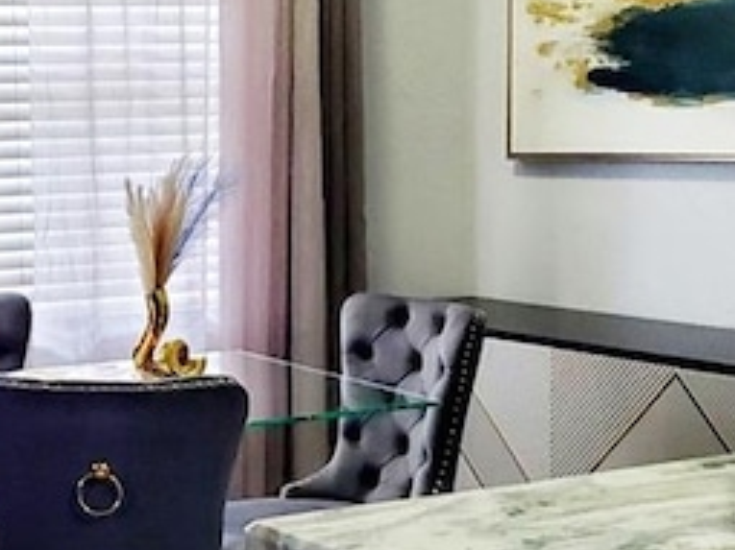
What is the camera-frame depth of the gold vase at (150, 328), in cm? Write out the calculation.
Edge pixels: (161, 289), (143, 375)
True span across the line of sight ≈ 18.3 cm
Span in pixels = sqrt((161 - 143)^2 + (375 - 289)^2) = 88 px
Focal length ≈ 1810 px
Depth = focal length * true span / span in pixels = 1810 * 18.3 / 88 = 376.4 cm
